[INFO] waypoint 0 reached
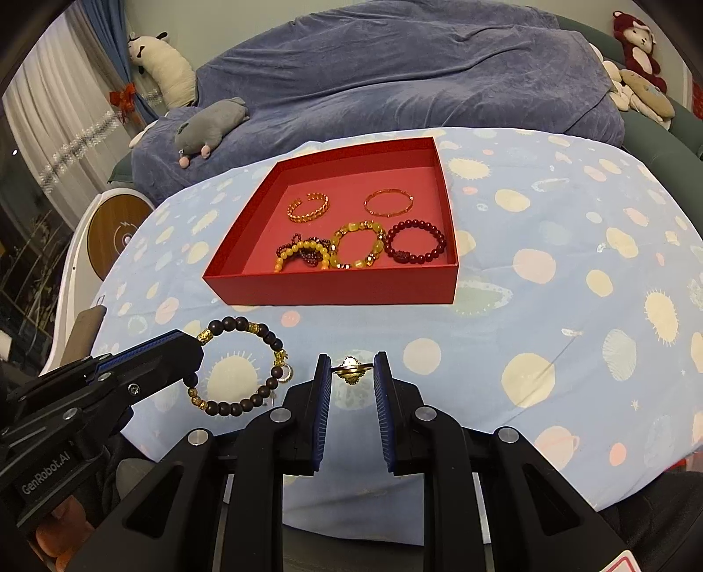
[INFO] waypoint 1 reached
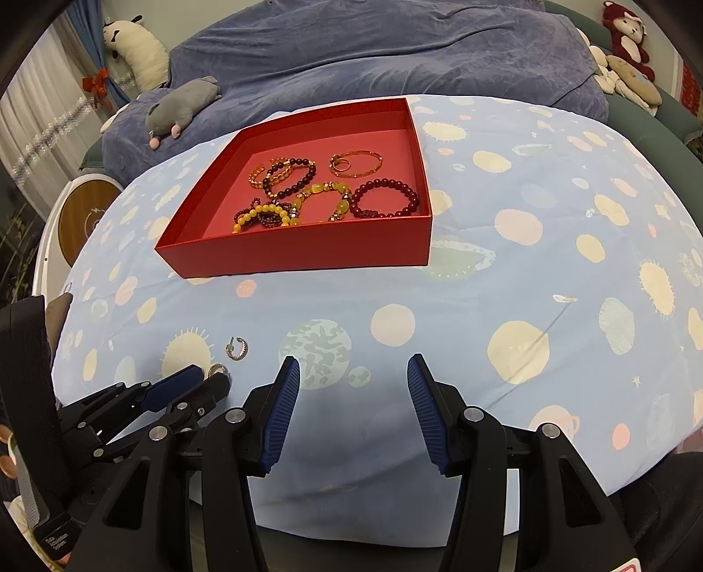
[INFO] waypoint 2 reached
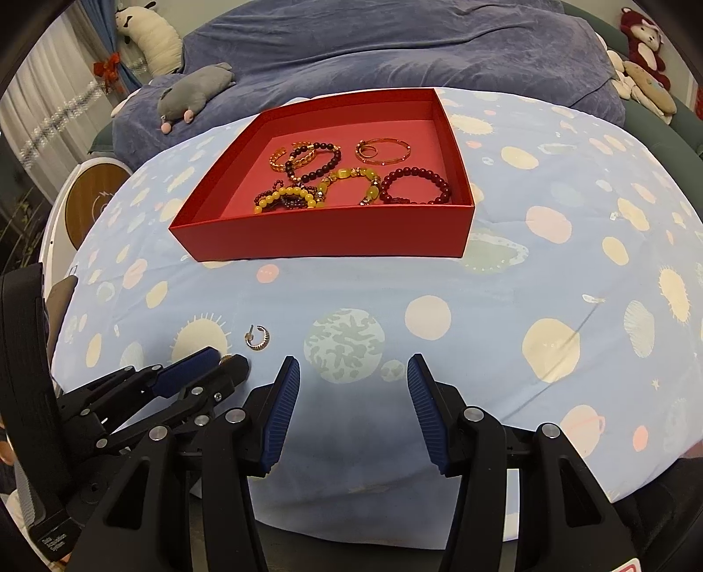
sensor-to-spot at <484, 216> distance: 0.20m
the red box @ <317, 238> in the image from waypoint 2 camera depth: 0.19m
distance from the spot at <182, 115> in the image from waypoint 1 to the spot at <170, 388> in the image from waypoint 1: 1.19m
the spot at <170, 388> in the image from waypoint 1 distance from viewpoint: 0.15m
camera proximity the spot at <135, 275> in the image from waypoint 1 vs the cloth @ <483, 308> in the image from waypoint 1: The cloth @ <483, 308> in the image from waypoint 1
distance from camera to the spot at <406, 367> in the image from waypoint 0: 0.20m
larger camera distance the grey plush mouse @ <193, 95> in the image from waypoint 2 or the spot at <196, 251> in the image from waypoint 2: The grey plush mouse @ <193, 95> in the image from waypoint 2
